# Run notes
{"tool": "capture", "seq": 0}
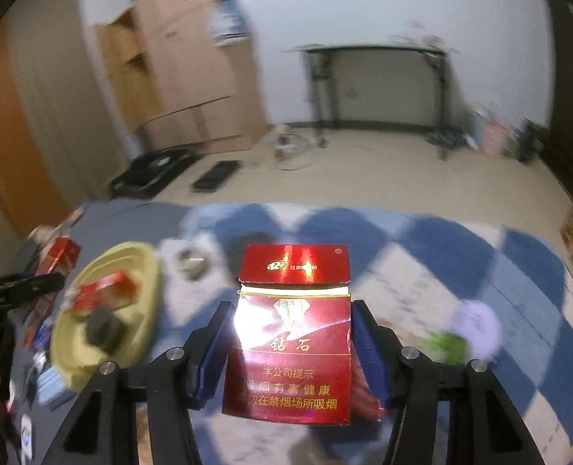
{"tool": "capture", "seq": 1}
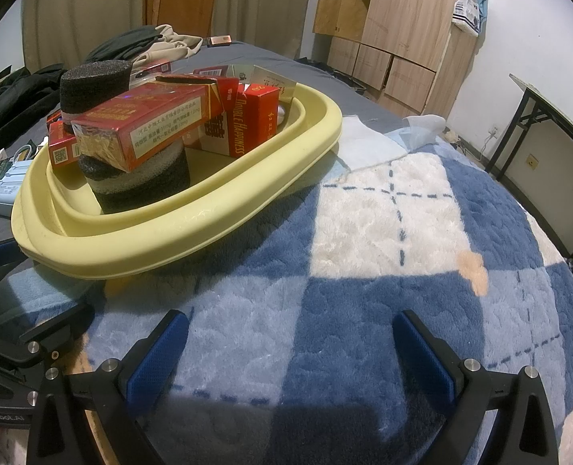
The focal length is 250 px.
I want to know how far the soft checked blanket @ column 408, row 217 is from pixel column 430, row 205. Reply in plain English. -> The distance of the soft checked blanket @ column 408, row 217 from pixel column 430, row 205 is about 0.03 metres.
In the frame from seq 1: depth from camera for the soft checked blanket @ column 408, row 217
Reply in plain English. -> Seen from the camera, the soft checked blanket @ column 408, row 217 lies at a depth of 0.16 metres.
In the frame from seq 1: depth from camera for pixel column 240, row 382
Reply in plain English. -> Along the camera's viewing axis, pixel column 240, row 382 is 0.10 metres out.
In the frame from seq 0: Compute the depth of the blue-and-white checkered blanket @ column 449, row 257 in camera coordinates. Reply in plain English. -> The estimated depth of the blue-and-white checkered blanket @ column 449, row 257 from the camera is 0.25 metres.
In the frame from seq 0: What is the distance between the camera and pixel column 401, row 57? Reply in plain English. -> The distance between the lens and pixel column 401, row 57 is 1.29 metres.
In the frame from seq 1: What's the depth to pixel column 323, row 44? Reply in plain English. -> Looking through the camera, pixel column 323, row 44 is about 1.66 metres away.
